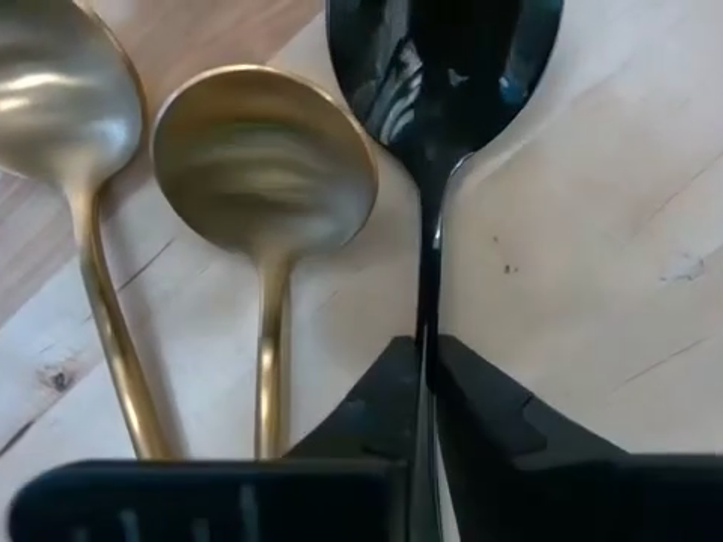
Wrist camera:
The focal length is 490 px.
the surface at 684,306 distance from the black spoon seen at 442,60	2.8 inches.
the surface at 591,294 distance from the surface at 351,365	2.1 inches.
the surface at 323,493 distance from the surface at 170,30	3.3 inches.
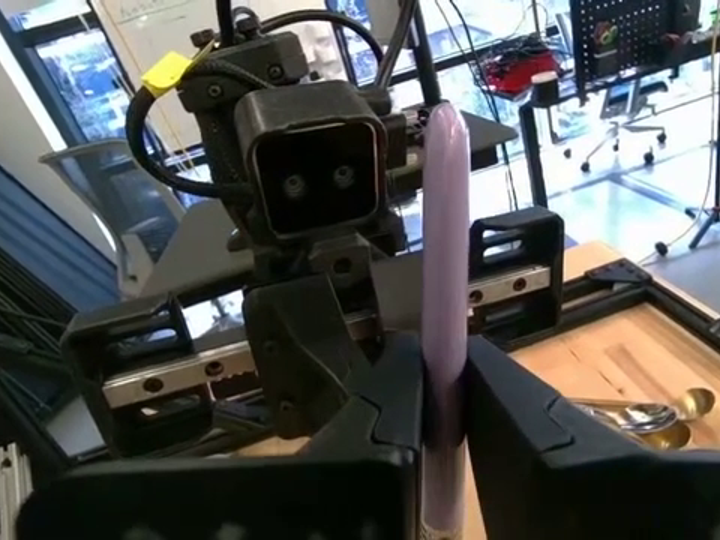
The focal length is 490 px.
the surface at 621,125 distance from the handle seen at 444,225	141.9 inches.
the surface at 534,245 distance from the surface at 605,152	138.7 inches.
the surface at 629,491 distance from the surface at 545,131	144.9 inches.
